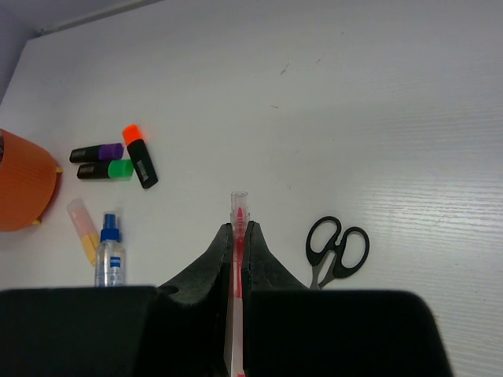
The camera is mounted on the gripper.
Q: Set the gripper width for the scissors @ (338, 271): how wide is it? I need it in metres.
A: 0.058
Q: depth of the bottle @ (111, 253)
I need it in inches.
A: 15.0
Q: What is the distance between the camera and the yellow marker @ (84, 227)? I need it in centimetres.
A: 42.6
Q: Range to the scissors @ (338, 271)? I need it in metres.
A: 0.288
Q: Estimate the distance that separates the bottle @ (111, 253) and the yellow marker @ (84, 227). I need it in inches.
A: 3.1
